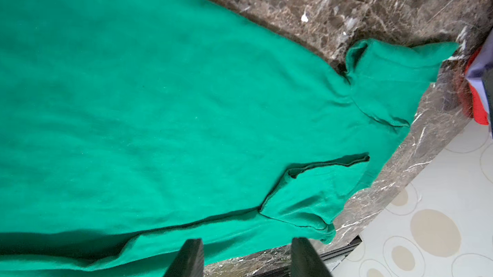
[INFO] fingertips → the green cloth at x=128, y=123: 12.1 cm
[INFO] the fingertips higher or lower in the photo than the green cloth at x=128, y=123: lower
